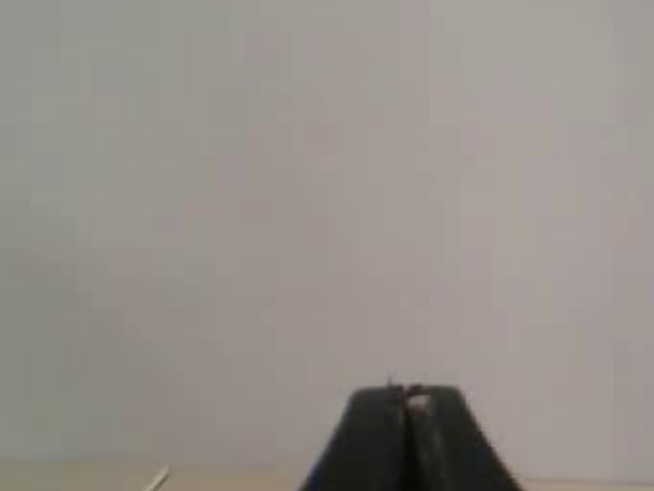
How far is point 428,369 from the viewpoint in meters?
0.702

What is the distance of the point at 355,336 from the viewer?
2.325 feet

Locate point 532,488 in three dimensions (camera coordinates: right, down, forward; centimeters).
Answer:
(15.3, 18.1, 70.6)

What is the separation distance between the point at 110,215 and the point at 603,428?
0.398 meters

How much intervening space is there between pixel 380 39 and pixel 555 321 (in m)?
0.234

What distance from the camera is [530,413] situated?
2.277 ft

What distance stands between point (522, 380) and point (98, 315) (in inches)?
13.05

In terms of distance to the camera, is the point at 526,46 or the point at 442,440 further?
the point at 526,46

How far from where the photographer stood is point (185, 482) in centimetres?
77.0

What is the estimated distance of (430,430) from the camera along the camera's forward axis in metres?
0.102

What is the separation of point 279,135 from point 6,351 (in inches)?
11.89

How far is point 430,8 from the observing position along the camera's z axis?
24.17 inches

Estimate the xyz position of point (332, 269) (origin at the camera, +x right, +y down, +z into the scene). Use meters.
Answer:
(0.004, 0.018, 0.695)

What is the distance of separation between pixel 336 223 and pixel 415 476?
1.931 ft

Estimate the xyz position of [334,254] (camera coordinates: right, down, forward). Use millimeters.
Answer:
(6, 6, 691)

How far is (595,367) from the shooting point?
26.41 inches

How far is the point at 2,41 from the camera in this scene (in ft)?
2.291

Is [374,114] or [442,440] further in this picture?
[374,114]

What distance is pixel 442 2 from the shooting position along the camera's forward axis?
0.611 meters

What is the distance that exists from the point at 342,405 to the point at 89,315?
21.1cm
